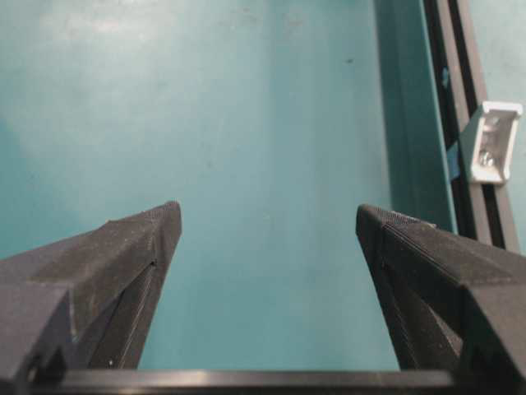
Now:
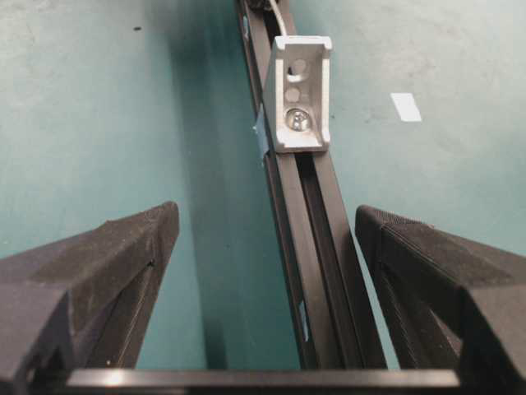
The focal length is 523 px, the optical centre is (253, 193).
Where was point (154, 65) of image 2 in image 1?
[363, 92]
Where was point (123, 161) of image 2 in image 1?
[342, 167]
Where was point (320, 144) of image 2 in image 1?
[500, 179]
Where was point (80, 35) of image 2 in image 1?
[307, 62]
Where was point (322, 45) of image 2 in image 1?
[515, 111]
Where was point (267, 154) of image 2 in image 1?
[456, 180]
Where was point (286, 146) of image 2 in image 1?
[477, 178]
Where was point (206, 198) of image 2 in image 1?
[400, 202]
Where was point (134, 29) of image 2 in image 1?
[347, 60]
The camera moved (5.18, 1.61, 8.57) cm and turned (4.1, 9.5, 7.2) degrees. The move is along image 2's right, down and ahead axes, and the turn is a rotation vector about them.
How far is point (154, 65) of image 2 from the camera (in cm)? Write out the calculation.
Same point in image 1: (363, 92)
Lens distortion: small
Corrected for the turn = (363, 92) rotated by (-4.1, -9.5, -7.2) degrees = (263, 125)
Parallax in x = 263 − 154 = 109 px
Pixels from centre = 263 − 253 = 10 px
Depth = (focal length × move right − pixels from centre × move ahead) / parallax = (523 × 5.18 − 10 × 8.57) / 109 = (2709.14 − 85.7) / 109 = 2623.44 / 109 = 24.1 cm
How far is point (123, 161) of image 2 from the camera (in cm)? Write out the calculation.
Same point in image 1: (342, 167)
Lens distortion: small
Corrected for the turn = (342, 167) rotated by (-4.1, -9.5, -7.2) degrees = (253, 199)
Parallax in x = 253 − 123 = 130 px
Pixels from centre = 253 − 253 = 0 px
Depth = (focal length × move right − pixels from centre × move ahead) / parallax = (523 × 5.18 − 0 × 8.57) / 130 = (2709.14 − 0) / 130 = 2709.14 / 130 = 20.8 cm
